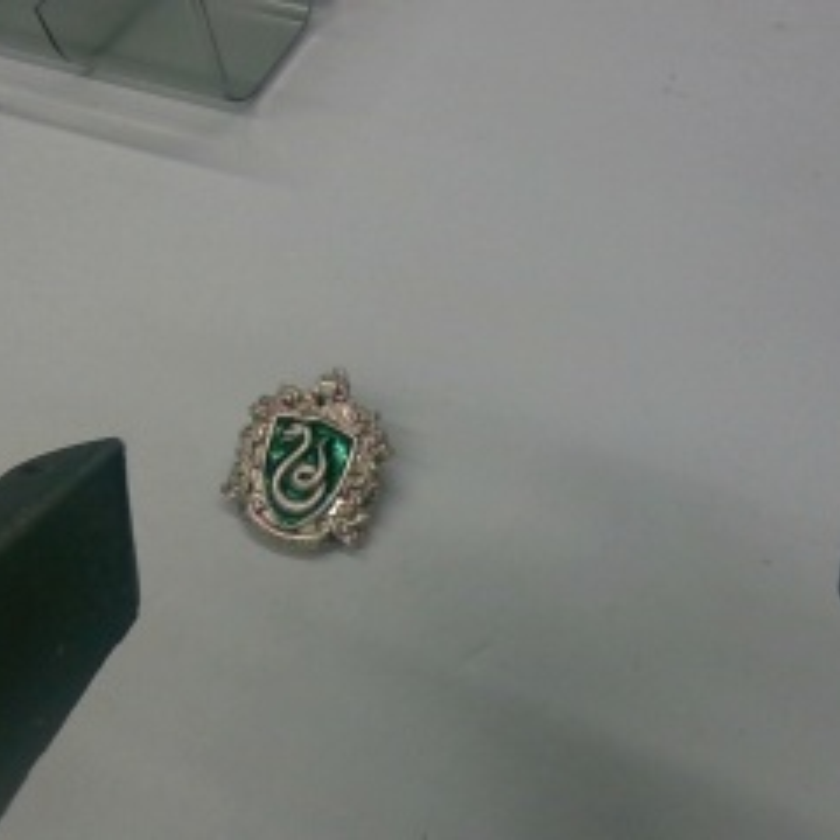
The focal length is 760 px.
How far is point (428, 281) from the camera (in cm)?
19.9
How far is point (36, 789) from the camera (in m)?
0.142
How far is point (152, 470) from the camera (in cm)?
17.5
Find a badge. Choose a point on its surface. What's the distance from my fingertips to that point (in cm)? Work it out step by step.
Where the fingertips would meet: at (475, 463), depth ~ 11.2 cm
Badge: at (306, 463), depth ~ 16.3 cm
Ahead = object depth - fingertip depth = 16.3 - 11.2 = 5.1 cm
Right of the fingertips ~ -3.2 cm
Down from the fingertips ~ 0.3 cm
Straight-line distance = sqrt(ahead**2 + right**2 + down**2) = sqrt(5.1**2 + (-3.2)**2 + 0.3**2) = 6.0 cm
